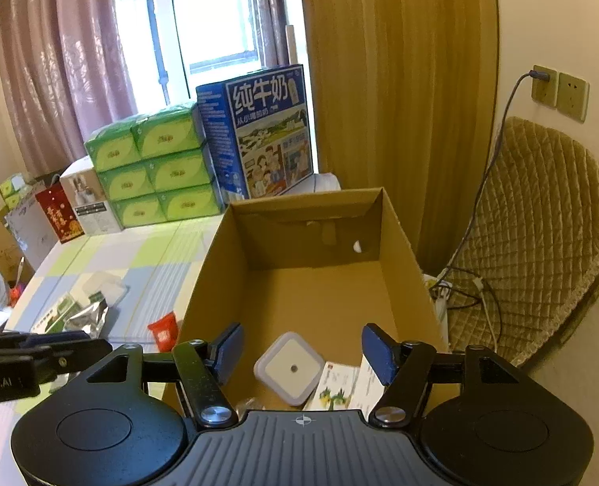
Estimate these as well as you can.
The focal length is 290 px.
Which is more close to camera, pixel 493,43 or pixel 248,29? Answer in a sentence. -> Pixel 493,43 is nearer the lens.
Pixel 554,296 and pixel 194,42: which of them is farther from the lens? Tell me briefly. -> Farther: pixel 194,42
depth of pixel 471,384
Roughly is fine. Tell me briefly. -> Around 6 cm.
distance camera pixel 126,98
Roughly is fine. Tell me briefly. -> Depth: 123 cm.
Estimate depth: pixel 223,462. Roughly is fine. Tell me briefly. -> Approximately 4 cm.
